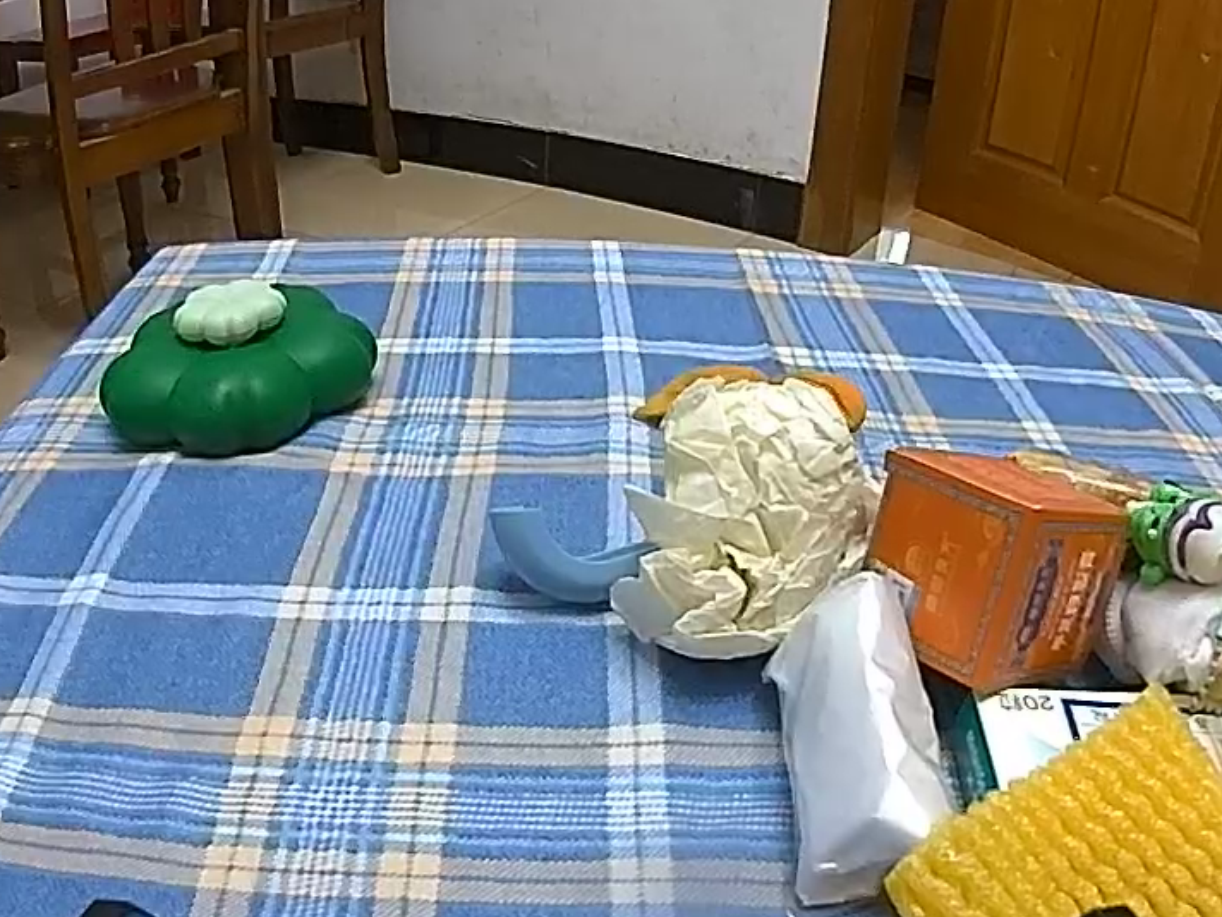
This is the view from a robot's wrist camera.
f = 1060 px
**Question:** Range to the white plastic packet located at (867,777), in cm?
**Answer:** 19.9 centimetres

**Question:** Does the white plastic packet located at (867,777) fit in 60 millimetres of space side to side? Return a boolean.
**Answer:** True

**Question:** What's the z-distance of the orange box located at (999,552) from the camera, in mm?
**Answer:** 218 millimetres

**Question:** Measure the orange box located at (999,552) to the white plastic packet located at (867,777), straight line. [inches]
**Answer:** 2.3 inches

